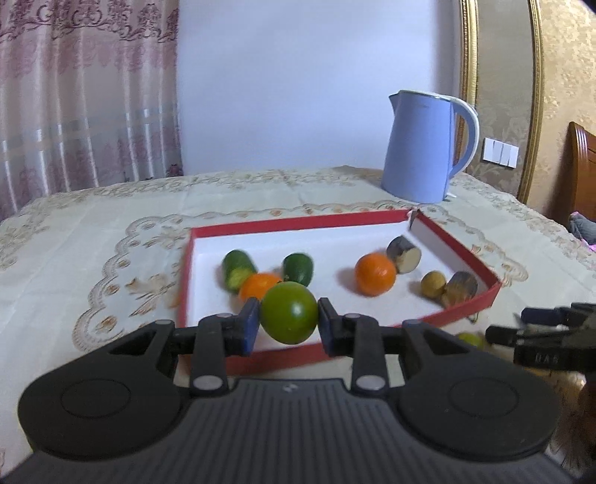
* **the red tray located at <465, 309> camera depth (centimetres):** 21.8
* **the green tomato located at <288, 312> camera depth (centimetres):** 13.4
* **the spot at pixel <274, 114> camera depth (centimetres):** 110.4
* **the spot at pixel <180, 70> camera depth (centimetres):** 105.7
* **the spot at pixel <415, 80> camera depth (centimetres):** 90.0
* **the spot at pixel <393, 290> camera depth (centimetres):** 28.0
